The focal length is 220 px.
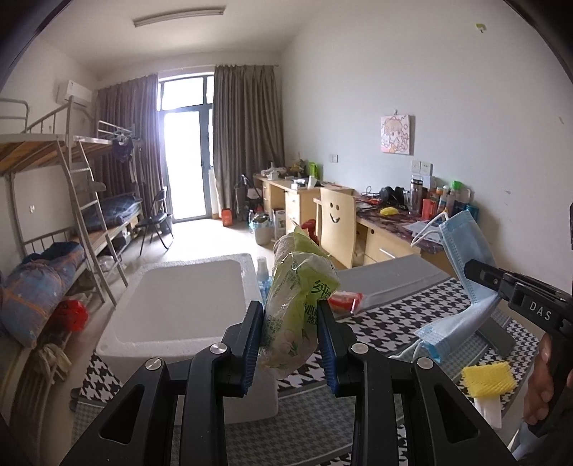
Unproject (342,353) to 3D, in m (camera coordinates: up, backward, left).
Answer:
(-0.038, -0.072, -0.020)

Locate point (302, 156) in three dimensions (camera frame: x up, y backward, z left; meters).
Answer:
(1.280, -2.850, -0.206)

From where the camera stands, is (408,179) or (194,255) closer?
(408,179)

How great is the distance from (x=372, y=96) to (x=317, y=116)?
1.003 meters

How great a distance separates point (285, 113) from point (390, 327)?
11.931ft

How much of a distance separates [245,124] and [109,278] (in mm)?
2965

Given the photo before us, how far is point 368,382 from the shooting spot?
56mm

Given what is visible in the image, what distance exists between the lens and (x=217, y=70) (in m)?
2.577

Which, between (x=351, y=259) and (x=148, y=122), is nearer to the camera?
(x=351, y=259)

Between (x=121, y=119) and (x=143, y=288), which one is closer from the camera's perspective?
(x=143, y=288)

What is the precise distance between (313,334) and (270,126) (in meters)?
3.812

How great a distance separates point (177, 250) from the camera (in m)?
2.480

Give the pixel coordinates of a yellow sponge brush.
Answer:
(489, 384)

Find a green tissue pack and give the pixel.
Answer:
[299,301]

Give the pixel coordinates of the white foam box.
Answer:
(172, 305)

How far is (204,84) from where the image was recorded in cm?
273.5

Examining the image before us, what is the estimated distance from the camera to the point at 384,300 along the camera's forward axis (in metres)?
0.451

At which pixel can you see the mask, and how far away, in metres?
(467,242), 0.148 metres

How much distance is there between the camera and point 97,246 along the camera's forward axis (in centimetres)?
143.8

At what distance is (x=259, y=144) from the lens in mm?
3355

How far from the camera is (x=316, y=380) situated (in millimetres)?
280
